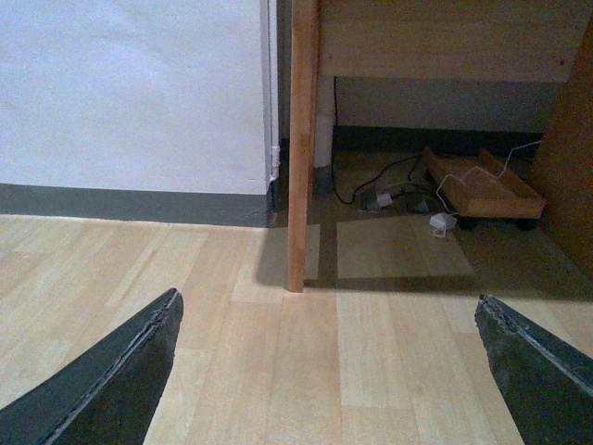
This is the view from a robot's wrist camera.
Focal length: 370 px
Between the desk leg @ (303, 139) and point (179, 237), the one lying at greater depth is point (179, 237).
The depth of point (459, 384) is 65.2cm.
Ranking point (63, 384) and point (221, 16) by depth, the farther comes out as point (221, 16).
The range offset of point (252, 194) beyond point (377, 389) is 38.4cm.
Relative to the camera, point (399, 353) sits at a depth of 71.2cm.
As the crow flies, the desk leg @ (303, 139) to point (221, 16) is 38.0cm.
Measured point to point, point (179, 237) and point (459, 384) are 77.2cm apart.
